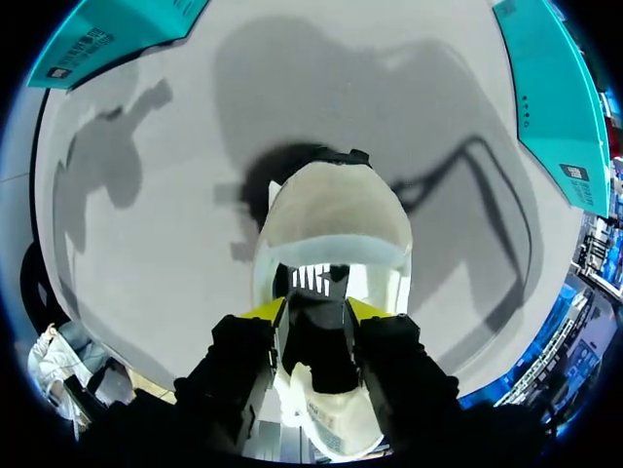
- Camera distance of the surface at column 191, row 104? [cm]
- About 13.9 centimeters.
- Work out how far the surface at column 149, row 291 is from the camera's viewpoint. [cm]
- It's roughly 18.5 centimeters from the lens.
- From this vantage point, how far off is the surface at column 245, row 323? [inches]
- The surface at column 245, row 323 sits about 3.2 inches away.
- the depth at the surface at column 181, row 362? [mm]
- Estimated at 220 millimeters.
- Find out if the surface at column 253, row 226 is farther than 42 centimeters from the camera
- no
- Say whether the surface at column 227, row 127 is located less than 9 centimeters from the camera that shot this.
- no
